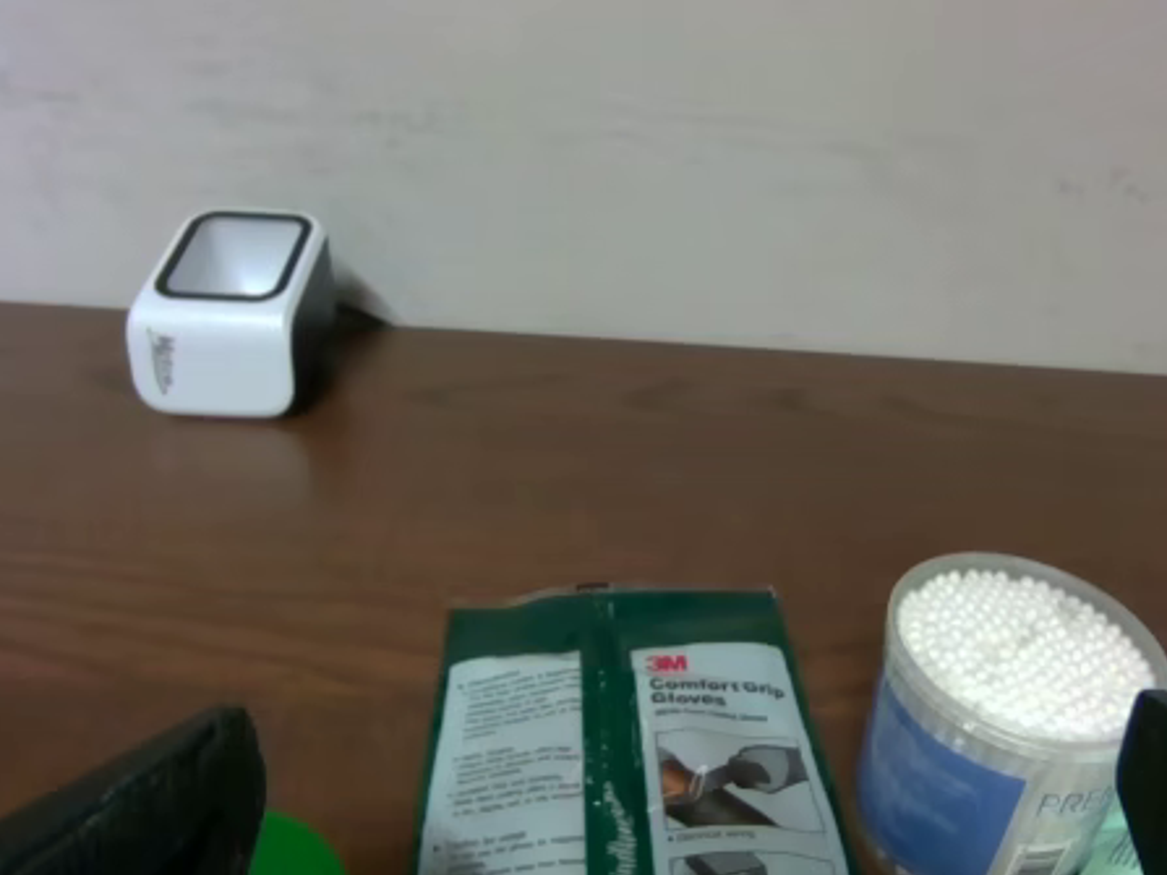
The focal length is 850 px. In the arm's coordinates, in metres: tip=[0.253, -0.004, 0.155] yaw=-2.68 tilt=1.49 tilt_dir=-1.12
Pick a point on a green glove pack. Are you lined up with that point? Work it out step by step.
Green glove pack: at (627, 818)
Where the gripper would land if lowered vertically: below the picture
Offset right in the picture ≈ -0.008 m
Offset up in the picture ≈ 0.107 m
Picture right, in the arm's axes = (cos(yaw), sin(yaw)) = (cos(-2.68), sin(-2.68)) = (-0.895, -0.445)
Picture up, in the arm's axes = (-sin(yaw), cos(yaw)) = (0.445, -0.895)
Move = offset right × picture right + offset up × picture up = -0.008 × (-0.895, -0.445) + 0.107 × (0.445, -0.895) = (0.055, -0.092) m
New position = tip + move = (0.253, -0.004) + (0.055, -0.092) = (0.308, -0.096) m
Length of the move = √(0.055² + (-0.092)²) = 0.107 m
Lined up (within 0.02 m)? 0.107 ≥ 0.02, so no
